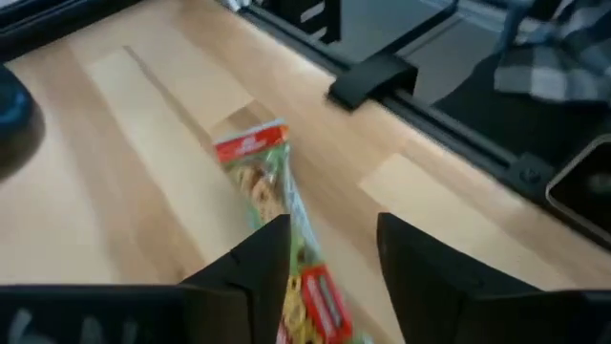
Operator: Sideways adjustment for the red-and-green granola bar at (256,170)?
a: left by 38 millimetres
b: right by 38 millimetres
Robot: a: left by 38 millimetres
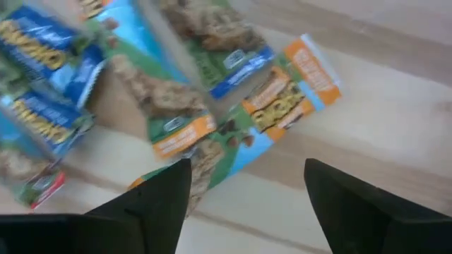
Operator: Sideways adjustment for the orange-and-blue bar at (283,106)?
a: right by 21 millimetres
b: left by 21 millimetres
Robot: a: right by 21 millimetres
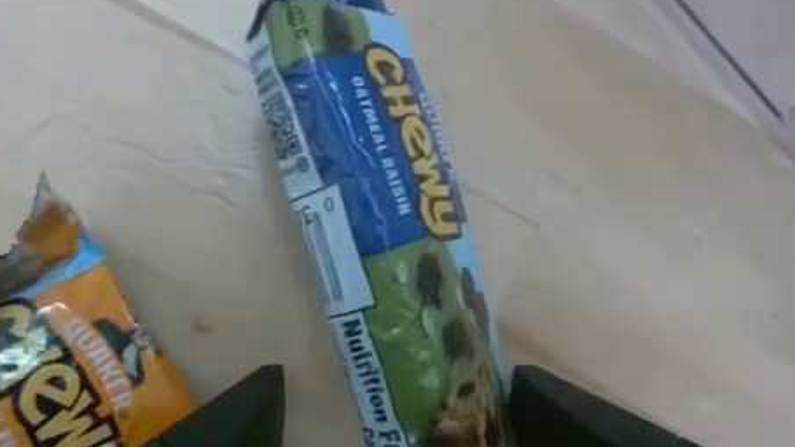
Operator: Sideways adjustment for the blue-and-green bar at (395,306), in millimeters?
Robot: Left by 3 millimetres.
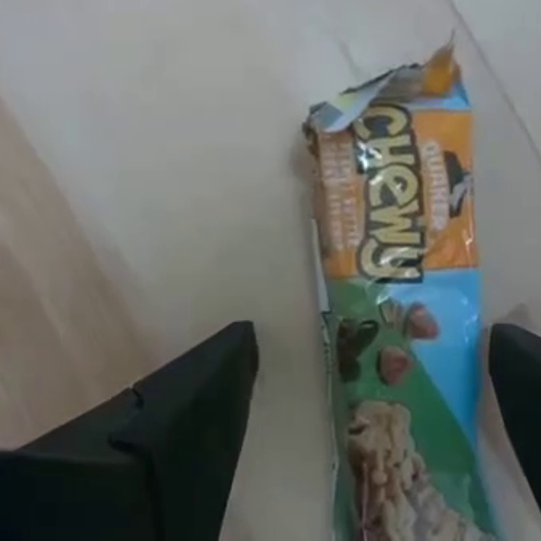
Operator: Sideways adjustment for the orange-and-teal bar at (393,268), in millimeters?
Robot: Right by 3 millimetres.
